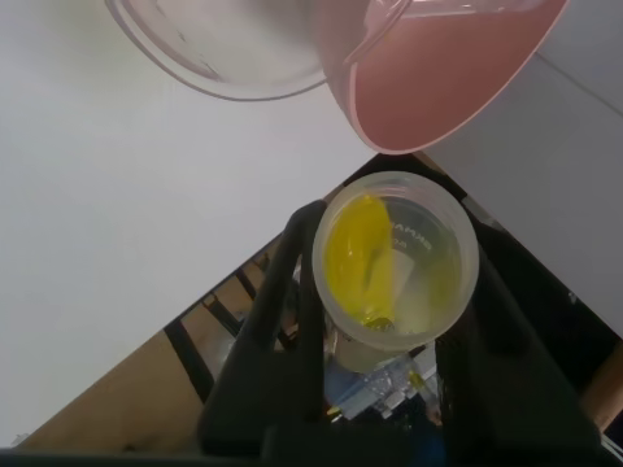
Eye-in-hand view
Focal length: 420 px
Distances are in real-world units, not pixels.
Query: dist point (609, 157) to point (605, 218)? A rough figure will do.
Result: ~92 mm
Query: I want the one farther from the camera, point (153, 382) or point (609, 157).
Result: point (153, 382)
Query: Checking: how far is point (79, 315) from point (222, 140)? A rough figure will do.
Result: ~162 mm
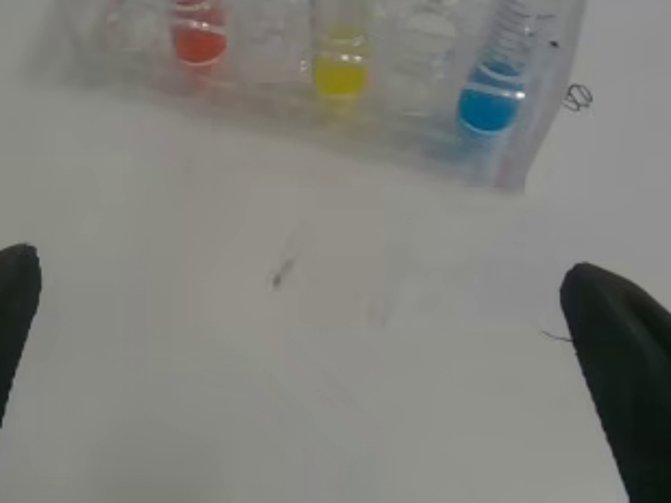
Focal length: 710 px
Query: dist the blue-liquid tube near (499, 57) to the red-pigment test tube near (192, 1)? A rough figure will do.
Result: ~146 mm
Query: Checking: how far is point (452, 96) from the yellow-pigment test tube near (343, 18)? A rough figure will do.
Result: ~71 mm
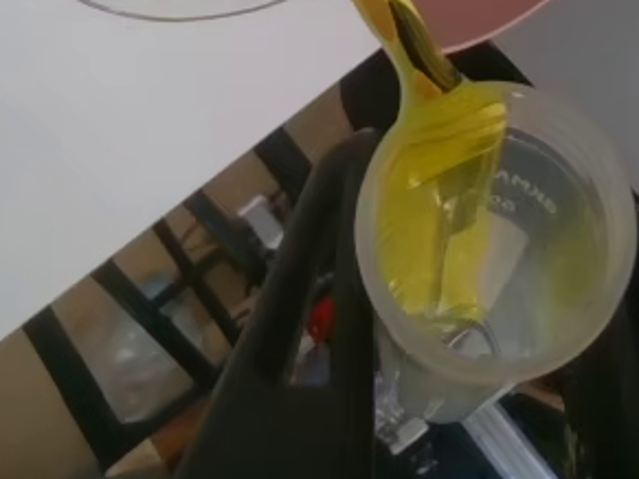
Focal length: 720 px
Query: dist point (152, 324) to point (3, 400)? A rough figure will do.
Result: ~1481 mm
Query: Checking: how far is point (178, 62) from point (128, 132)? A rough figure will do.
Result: ~39 mm
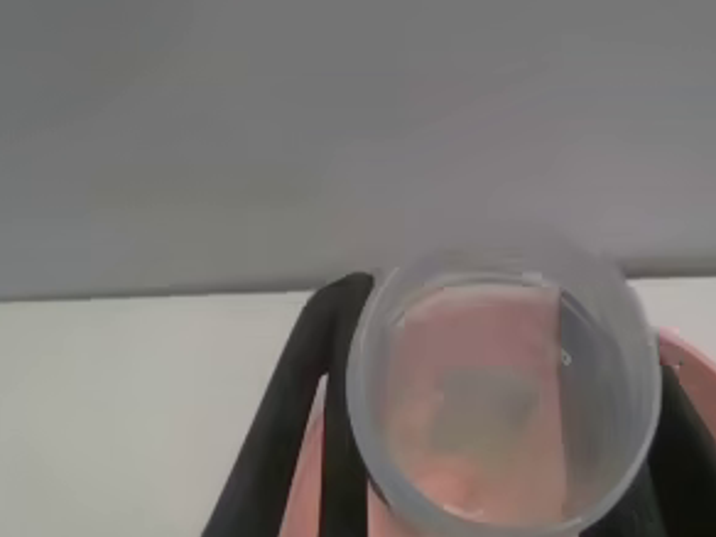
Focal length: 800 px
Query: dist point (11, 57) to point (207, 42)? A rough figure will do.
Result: ~55 mm
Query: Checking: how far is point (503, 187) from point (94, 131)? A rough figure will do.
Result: ~141 mm
